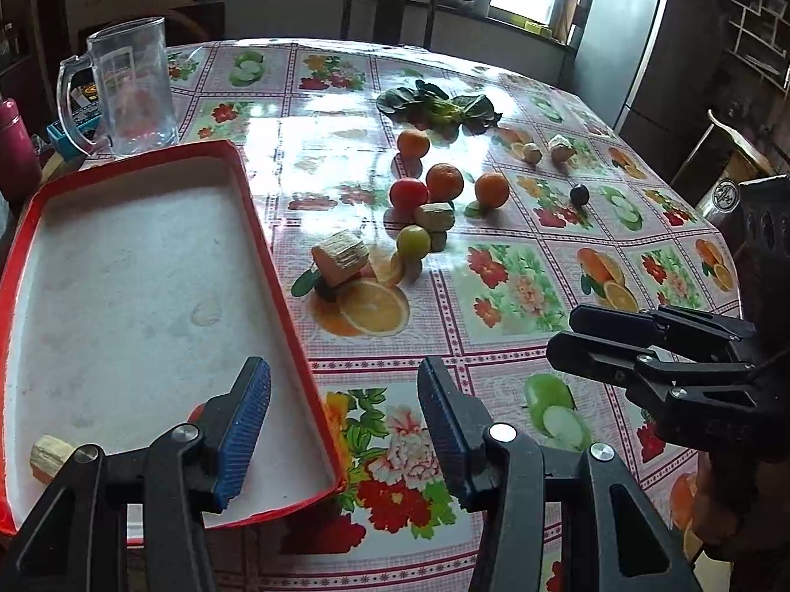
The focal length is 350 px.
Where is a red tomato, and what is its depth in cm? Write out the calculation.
Position in the image: (406, 193)
Opposite edges: (391, 203), (424, 184)
Size in the image = √((424 − 391)² + (203 − 184)²) = 38 px
Physical size ≈ 3.2 cm
Depth = focal length × physical size / size in the image = 350 × 3.2 / 38 = 29.5 cm
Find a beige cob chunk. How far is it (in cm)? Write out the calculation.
Position in the image: (339, 255)
Opposite edges: (319, 270), (363, 243)
Size in the image = √((363 − 319)² + (270 − 243)²) = 52 px
Physical size ≈ 3.4 cm
Depth = focal length × physical size / size in the image = 350 × 3.4 / 52 = 22.9 cm
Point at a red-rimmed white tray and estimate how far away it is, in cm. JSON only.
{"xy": [138, 293], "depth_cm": 21.6}
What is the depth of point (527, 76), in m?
1.456
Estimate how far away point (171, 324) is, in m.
0.204
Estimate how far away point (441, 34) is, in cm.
131.1
